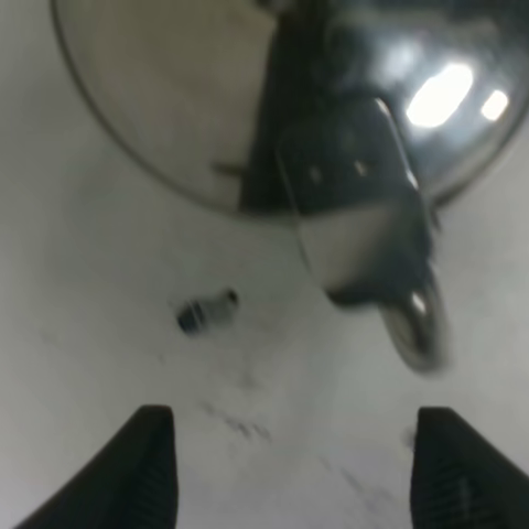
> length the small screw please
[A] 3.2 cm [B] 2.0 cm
B
